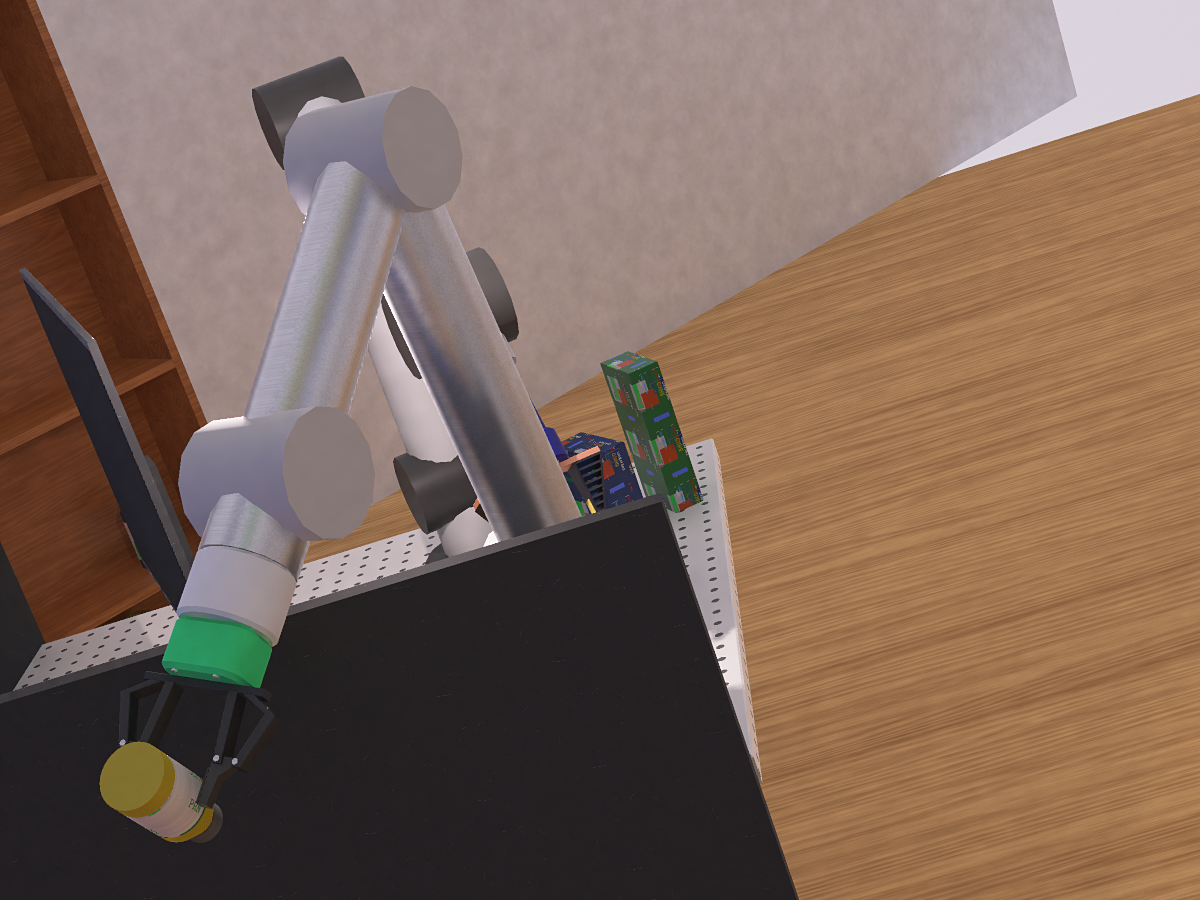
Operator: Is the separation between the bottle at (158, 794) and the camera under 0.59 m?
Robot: no
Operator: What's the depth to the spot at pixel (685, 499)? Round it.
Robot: It's roughly 2.4 m from the lens.
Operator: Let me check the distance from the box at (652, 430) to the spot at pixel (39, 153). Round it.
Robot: Best guess: 1.3 m.
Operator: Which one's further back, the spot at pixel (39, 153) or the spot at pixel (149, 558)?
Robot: The spot at pixel (39, 153) sits farther back.
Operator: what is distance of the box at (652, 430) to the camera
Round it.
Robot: I'd estimate 2.4 m.
